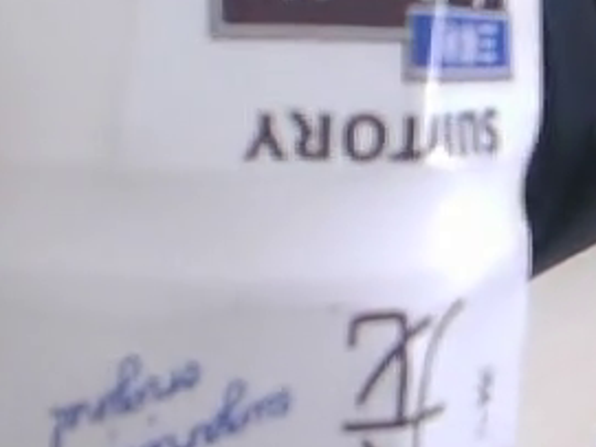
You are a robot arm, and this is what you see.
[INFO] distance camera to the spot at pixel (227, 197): 7.5 centimetres
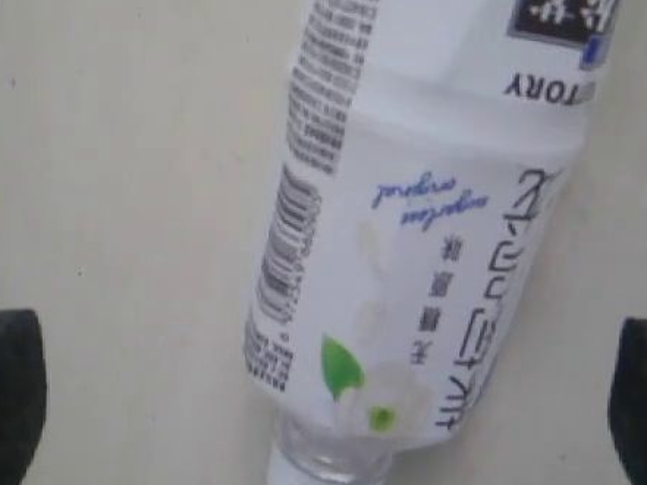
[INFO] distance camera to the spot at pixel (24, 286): 28.9 centimetres
